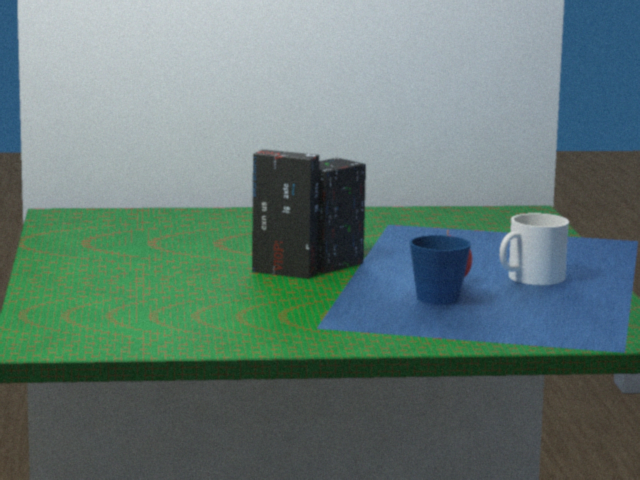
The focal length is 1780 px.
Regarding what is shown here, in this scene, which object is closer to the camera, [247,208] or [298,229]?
[298,229]

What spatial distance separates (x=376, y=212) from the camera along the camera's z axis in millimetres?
3135

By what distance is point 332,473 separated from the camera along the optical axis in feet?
10.945

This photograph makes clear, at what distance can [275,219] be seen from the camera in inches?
106.62

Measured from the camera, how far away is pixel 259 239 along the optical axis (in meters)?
2.726

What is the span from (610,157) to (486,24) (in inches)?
165.51

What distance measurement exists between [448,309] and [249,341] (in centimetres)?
32.6

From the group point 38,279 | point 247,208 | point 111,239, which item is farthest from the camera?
point 247,208

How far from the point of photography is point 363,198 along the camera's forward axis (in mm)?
2772

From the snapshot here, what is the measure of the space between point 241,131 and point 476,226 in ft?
1.487

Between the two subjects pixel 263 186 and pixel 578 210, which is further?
pixel 578 210

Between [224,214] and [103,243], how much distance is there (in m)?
0.282

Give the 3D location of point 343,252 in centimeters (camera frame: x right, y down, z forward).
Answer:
(3.6, 1.9, 276.3)

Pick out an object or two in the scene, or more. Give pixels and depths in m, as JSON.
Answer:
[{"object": "box", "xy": [285, 213], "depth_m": 2.700}, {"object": "cup", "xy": [439, 267], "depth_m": 2.568}]

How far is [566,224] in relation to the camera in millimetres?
2703

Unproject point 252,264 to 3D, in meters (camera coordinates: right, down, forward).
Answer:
(-0.104, 0.038, 2.740)

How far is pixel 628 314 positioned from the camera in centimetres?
256.1

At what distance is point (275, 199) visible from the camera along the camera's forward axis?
2.700 meters
